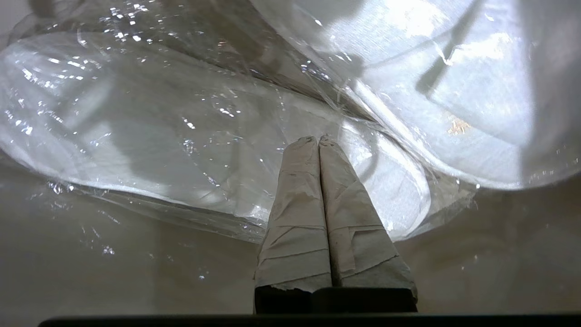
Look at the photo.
The estimated depth of point (x=82, y=240) from the camera is sixteen centimetres.
The photo places point (x=101, y=255) at a depth of sixteen centimetres.
Measured point to point, point (x=85, y=242) and point (x=101, y=255) are one centimetre apart.
Point (x=70, y=262) has a depth from the camera of sixteen centimetres.
From the viewpoint of this photo, point (x=85, y=242) is sixteen centimetres away.
